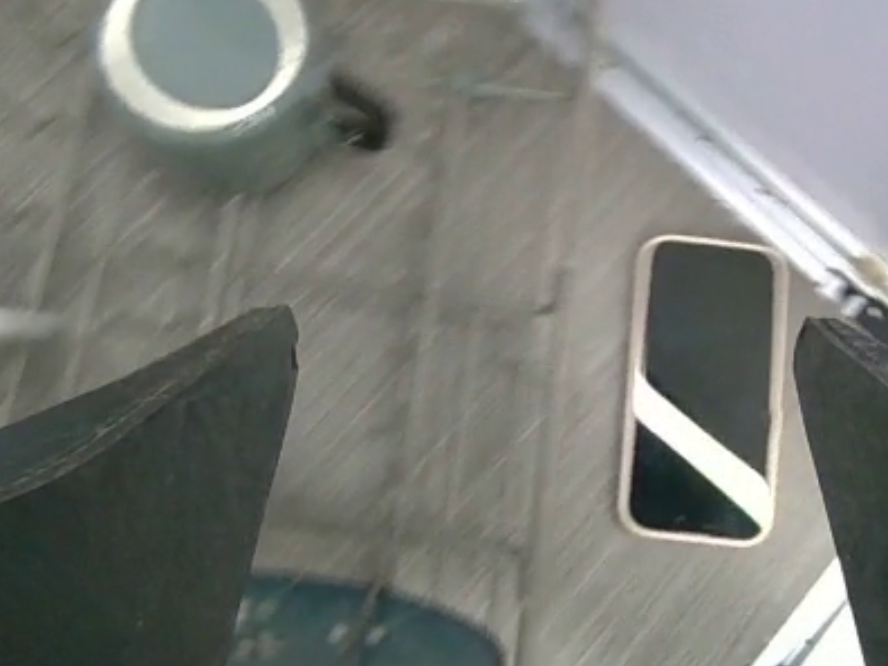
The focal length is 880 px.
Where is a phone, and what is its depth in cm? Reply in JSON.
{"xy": [711, 297], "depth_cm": 45.6}
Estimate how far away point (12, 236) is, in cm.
44.5
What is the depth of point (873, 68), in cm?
40.2
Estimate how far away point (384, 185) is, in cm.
46.7
